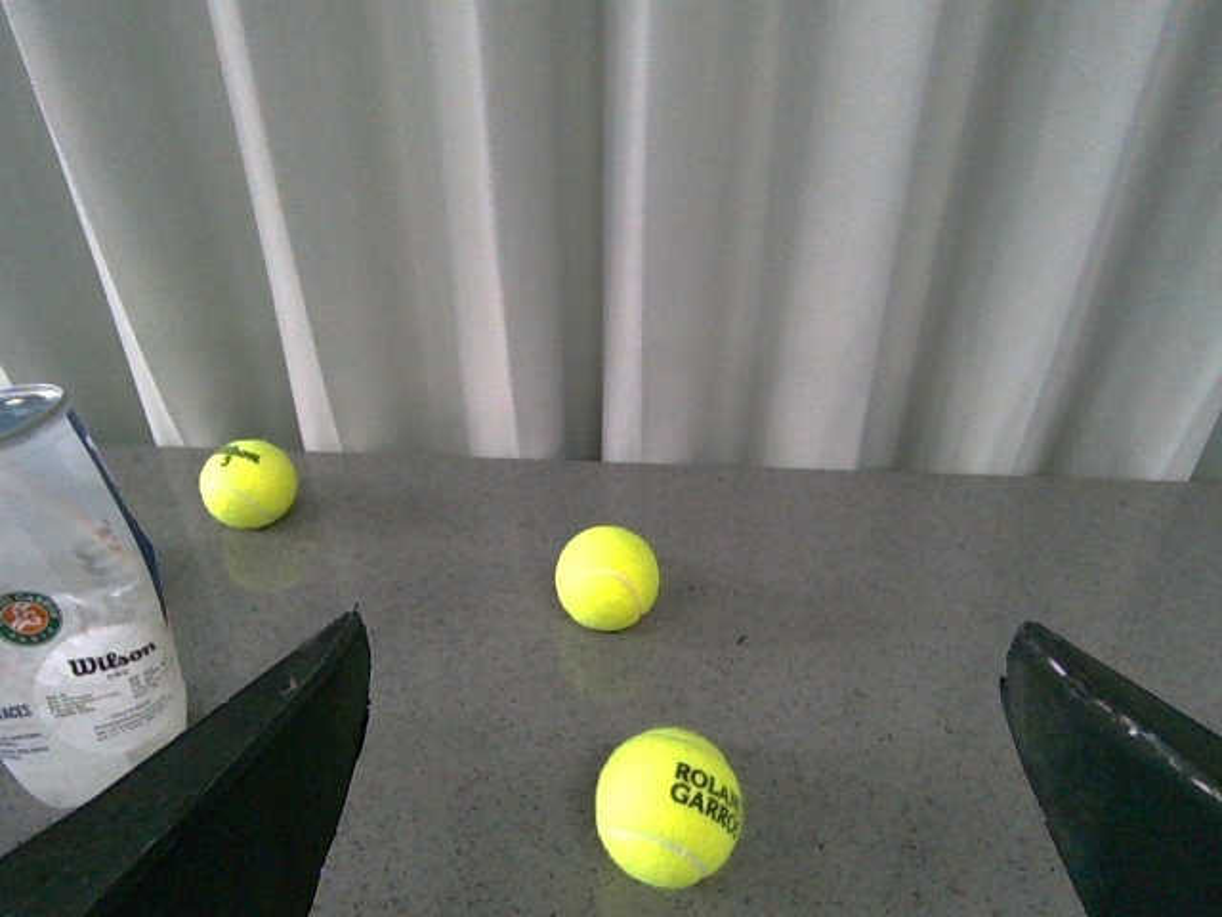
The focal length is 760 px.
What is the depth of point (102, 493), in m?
0.32
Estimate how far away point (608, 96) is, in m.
0.56
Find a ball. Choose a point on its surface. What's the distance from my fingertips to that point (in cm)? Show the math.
Where the fingertips would meet: at (671, 638), depth: about 10.0 cm
Ball: at (669, 801), depth: about 32.3 cm
Ahead = object depth - fingertip depth = 32.3 - 10.0 = 22.3 cm
Right of the fingertips: about 1.7 cm
Down from the fingertips: about 12.0 cm
Total distance = sqrt(ahead^2 + right^2 + down^2) = sqrt(22.3^2 + 1.7^2 + 12.0^2) = 25.4 cm
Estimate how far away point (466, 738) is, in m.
0.43
